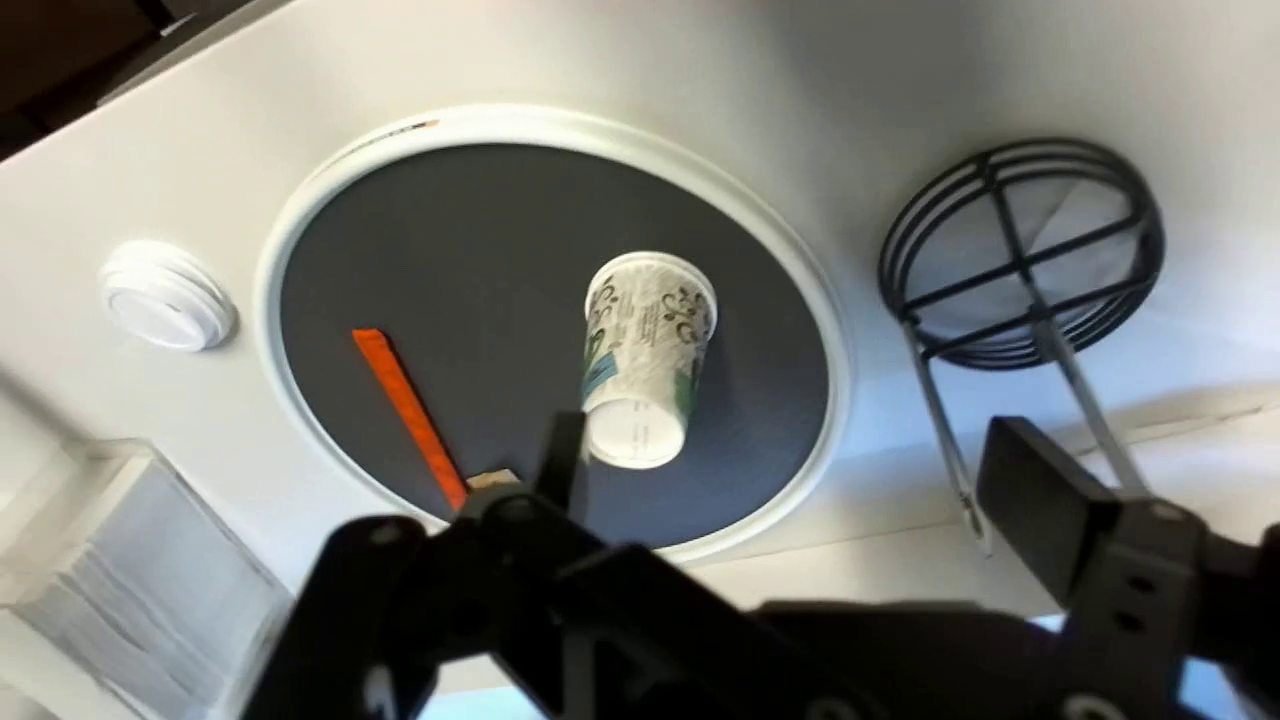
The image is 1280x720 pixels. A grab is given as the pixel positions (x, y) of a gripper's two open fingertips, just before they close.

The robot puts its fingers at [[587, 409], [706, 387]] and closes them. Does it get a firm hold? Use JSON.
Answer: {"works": true}

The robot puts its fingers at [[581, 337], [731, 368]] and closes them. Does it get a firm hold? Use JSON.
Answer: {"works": false, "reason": "slips"}

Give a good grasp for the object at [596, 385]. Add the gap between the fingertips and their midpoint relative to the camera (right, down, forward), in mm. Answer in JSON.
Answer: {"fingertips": [[565, 376], [712, 398]], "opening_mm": 87, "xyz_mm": [-4, 14, 432]}

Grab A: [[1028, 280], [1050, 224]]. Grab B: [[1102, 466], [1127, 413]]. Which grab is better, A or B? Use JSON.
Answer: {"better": "B", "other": "finger_hits_object"}

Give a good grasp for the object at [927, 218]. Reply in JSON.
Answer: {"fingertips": [[1089, 452], [1140, 425]]}

